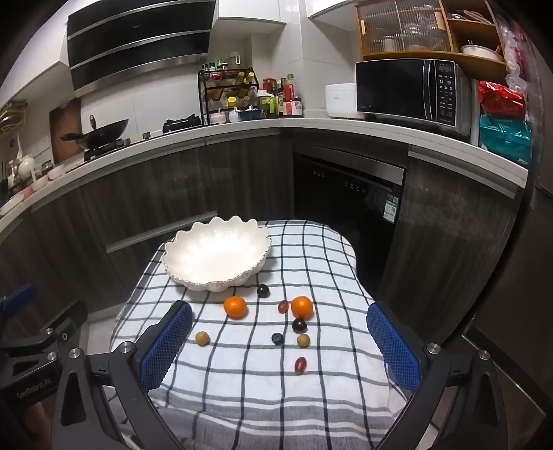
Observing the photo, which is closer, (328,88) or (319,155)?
(319,155)

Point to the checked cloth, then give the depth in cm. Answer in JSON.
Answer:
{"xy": [328, 263], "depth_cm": 52.4}

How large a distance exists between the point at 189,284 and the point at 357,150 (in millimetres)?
623

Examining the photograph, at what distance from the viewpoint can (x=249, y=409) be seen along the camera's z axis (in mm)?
240

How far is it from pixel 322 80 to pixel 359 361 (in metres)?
1.260

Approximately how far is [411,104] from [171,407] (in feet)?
3.257

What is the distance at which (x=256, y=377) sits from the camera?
0.290 metres

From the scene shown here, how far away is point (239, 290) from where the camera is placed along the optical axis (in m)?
0.470

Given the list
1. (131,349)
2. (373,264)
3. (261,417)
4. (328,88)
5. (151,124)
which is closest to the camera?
(131,349)

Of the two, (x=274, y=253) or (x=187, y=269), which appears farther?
(x=274, y=253)

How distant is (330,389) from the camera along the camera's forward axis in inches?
9.90

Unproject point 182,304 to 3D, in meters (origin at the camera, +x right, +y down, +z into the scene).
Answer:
(-0.050, 0.034, 0.099)

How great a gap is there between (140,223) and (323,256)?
2.560 ft

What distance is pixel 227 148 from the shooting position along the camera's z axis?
849 millimetres

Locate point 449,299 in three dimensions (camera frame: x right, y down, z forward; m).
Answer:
(0.480, 0.170, 0.443)

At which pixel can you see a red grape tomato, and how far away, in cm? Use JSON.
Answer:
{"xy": [300, 364], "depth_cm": 29.6}

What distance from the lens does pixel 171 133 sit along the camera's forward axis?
0.783 m

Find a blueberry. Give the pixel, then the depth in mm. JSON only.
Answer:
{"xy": [277, 338], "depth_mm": 344}

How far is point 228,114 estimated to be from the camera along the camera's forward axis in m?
1.023

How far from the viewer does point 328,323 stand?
372mm
